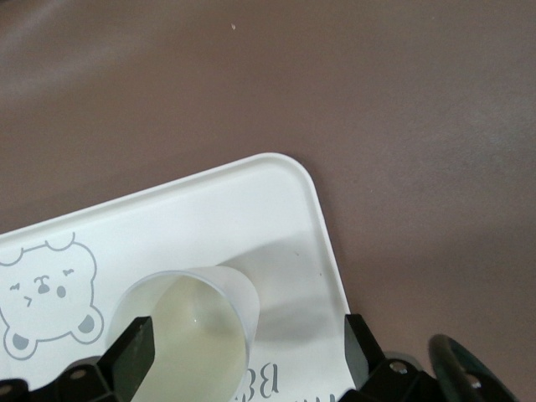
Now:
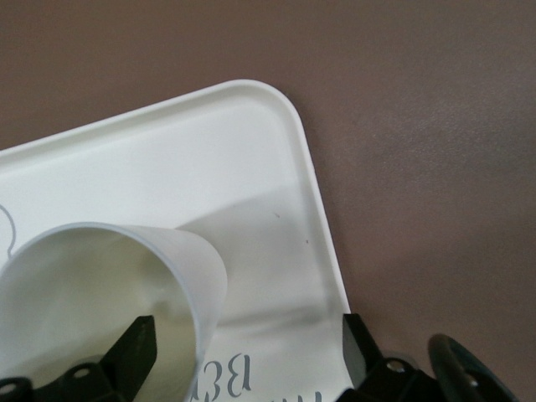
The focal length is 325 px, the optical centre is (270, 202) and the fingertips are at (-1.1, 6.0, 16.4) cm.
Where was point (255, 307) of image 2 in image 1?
[281, 326]
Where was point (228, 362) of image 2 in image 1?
[260, 369]
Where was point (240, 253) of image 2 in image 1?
[268, 283]
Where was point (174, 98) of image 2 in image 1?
[217, 167]
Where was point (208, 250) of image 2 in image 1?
[245, 282]
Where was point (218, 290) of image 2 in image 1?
[253, 313]
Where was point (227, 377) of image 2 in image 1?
[259, 381]
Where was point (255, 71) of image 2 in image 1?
[277, 144]
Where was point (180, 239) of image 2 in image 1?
[224, 275]
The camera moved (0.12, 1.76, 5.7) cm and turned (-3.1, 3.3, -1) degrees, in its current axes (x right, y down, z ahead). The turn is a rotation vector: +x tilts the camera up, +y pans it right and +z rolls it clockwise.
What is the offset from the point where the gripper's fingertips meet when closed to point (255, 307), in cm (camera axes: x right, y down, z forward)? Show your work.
In image 1: (281, 326)
Lens distortion: small
Corrected for the turn = (281, 326) rotated by (3.1, -3.3, 1) degrees = (260, 306)
Disparity in x = 260 - 255 = 5 px, too small to triangulate
Depth by eye ~ 18.4 cm
Right of the camera = (x - centre x) * depth / focal length = (255 - 270) * 18.4 / 325 = -0.8 cm
Down from the camera = (y - centre y) * depth / focal length = (307 - 202) * 18.4 / 325 = 5.9 cm
From the fingertips = (right, down, depth) - fingertips = (-0.8, 5.9, 18.4) - (-1.1, 6.0, 16.4) = (0.3, -0.1, 2.0) cm
Would the fingertips close on that exact spot? no
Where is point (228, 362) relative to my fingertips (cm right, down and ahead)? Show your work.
In image 1: (260, 369)
Lens distortion: small
Corrected for the turn = (260, 369) rotated by (3.1, -3.3, 1) degrees = (239, 348)
Disparity in y = 348 - 362 = -14 px
Pixels from centre = 348 - 202 = 146 px
Depth = (focal length * move down - pixels from centre * move ahead) / disparity = (325 * 1.76 - 146 * 5.7) / (-14) = (572 - 832.2) / (-14) = -260.2 / (-14) = 18.6 cm
Right of the camera = (x - centre x) * depth / focal length = (228 - 270) * 18.6 / 325 = -2.4 cm
Down from the camera = (y - centre y) * depth / focal length = (362 - 202) * 18.6 / 325 = 9.2 cm
From the fingertips = (right, down, depth) - fingertips = (-2.4, 9.2, 18.6) - (-1.1, 6.0, 16.4) = (-1.3, 3.2, 2.2) cm
Would the fingertips close on that exact spot? no
